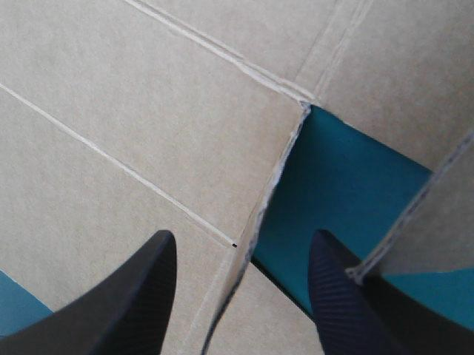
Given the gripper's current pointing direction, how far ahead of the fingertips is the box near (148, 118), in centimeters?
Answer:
9.3 centimeters in the pointing direction.
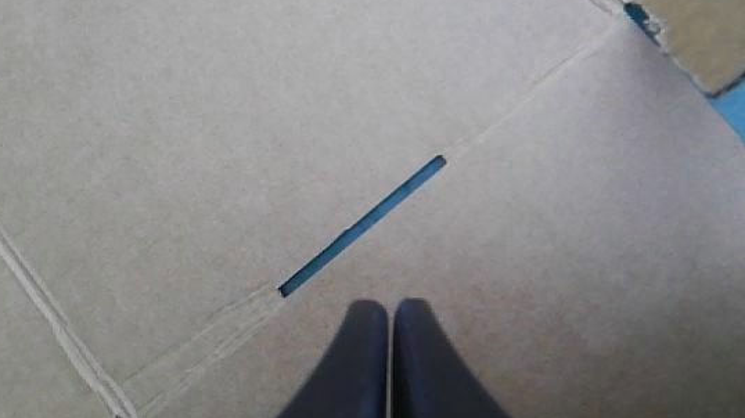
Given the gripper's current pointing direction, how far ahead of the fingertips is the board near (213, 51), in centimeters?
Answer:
9.4 centimeters in the pointing direction.
